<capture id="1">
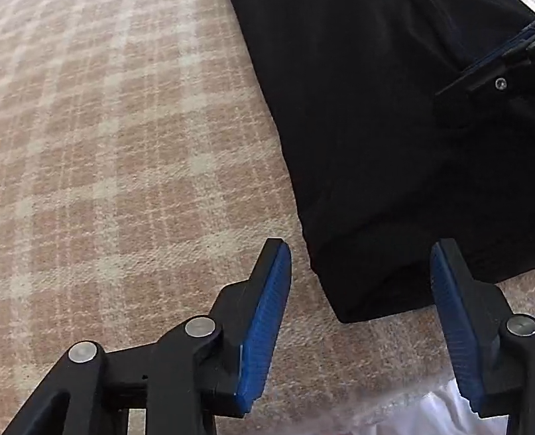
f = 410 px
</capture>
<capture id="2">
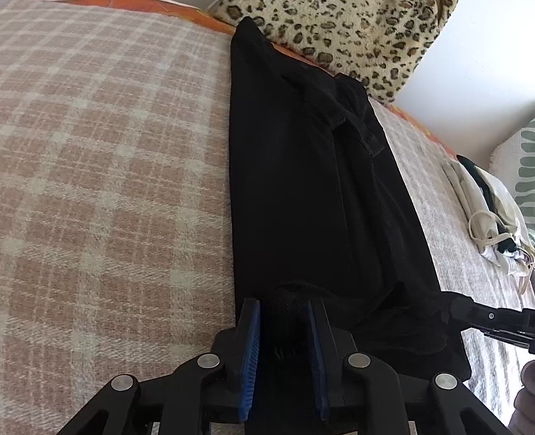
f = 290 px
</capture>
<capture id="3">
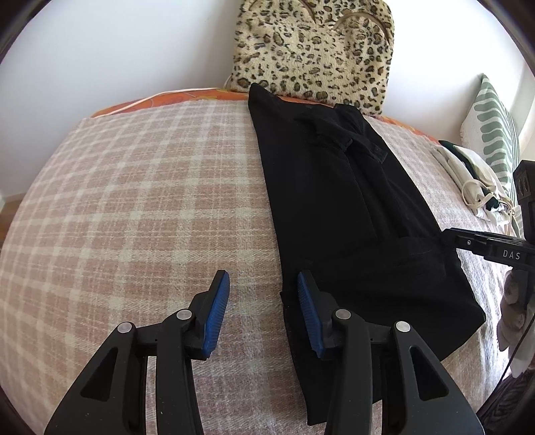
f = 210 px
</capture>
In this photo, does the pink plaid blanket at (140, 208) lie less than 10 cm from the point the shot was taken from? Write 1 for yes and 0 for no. 0
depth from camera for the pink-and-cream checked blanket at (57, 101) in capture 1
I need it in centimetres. 20.0
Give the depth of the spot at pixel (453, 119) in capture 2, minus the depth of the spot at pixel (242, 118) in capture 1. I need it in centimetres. 39.9
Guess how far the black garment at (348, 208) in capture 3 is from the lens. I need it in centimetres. 16.0
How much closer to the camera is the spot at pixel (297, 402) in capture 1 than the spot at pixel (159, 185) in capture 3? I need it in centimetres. 4.8
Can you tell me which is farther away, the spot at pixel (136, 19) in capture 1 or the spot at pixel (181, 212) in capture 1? spot at pixel (136, 19) in capture 1
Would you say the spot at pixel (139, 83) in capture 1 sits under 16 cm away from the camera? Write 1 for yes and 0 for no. 0
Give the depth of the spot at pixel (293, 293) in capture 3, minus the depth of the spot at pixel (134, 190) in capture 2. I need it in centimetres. -2.1
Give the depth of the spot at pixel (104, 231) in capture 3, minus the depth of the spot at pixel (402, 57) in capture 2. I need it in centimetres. -25.0
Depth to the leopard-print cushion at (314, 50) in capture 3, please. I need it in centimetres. 28.2
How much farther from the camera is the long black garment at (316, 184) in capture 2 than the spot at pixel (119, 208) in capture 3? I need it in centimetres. 5.6
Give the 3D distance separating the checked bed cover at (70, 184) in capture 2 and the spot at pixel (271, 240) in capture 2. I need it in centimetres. 11.5
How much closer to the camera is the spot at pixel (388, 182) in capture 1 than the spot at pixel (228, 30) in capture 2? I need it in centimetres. 17.8
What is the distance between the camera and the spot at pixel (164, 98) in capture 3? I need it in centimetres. 29.9
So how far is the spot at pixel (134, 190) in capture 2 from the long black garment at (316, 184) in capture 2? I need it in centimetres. 12.2
